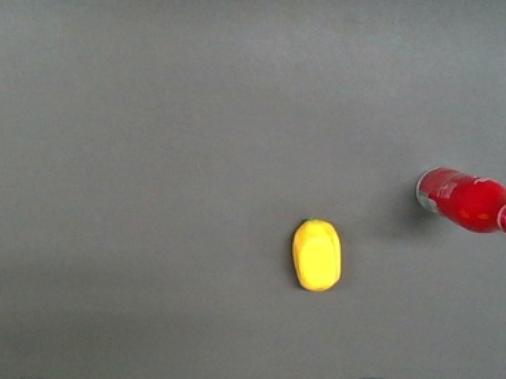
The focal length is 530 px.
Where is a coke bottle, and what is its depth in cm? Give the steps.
Pixel: (476, 203)
Opposite edges: (473, 231), (486, 179)
Size in the image = sqrt((486 - 473)^2 + (231 - 179)^2) = 54 px
True size ≈ 5.0 cm
Depth = focal length * true size / size in the image = 530 * 5.0 / 54 = 49.1 cm
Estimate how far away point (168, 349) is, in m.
0.625
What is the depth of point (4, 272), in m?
0.607
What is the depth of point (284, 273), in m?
0.610
